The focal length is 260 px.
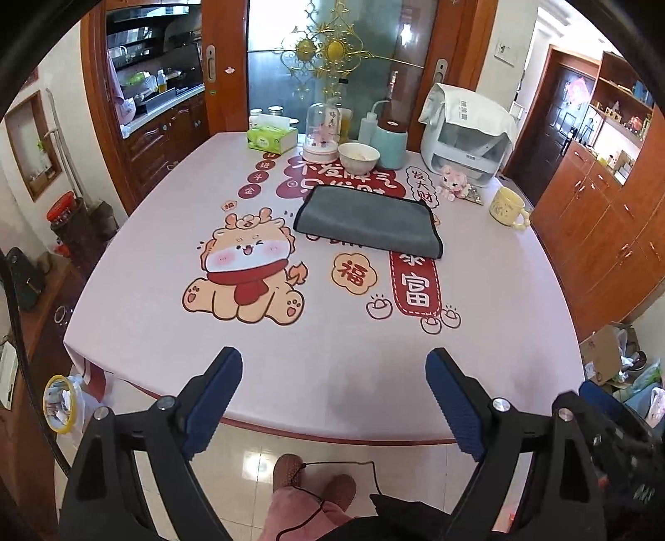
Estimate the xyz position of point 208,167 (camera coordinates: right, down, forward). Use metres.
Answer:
(-0.360, -0.335, 0.638)

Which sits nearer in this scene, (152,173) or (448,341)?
(448,341)

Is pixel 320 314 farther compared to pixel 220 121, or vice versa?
pixel 220 121

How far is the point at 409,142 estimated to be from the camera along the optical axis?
80.4 cm

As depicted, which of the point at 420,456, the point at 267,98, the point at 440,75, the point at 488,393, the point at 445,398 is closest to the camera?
the point at 445,398

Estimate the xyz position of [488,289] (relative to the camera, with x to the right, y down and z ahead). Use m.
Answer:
(0.328, 0.017, 0.460)

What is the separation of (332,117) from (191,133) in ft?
5.323

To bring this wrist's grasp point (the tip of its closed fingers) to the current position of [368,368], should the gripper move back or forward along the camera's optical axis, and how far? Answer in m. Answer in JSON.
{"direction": "forward", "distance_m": 0.219}

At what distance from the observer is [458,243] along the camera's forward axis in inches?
20.97

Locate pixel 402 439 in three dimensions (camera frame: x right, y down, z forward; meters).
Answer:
(0.099, 0.218, 0.297)

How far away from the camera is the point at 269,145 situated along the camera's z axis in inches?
26.75

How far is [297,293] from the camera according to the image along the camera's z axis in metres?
0.414

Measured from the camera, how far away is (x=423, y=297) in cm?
43.2

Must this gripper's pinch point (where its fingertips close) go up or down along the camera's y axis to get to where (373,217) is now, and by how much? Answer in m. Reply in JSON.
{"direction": "up", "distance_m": 0.169}

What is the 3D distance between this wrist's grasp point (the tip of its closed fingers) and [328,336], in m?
0.248

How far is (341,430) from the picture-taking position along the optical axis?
296 millimetres

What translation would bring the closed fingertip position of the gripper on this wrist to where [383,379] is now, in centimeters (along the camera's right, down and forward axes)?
(7.6, 10.4, 21.1)

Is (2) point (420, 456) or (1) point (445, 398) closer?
(1) point (445, 398)

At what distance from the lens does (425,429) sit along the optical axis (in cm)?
30.0

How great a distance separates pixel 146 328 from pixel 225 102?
85.7 centimetres

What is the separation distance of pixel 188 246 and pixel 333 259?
0.955ft

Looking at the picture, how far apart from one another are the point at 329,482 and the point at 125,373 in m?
0.870

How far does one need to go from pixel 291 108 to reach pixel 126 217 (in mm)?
1208

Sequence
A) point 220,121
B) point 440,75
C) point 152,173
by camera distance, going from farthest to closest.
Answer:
point 152,173, point 220,121, point 440,75

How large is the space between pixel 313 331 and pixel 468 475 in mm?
1125

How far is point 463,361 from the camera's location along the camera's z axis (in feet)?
1.194

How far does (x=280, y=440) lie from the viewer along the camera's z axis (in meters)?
0.874
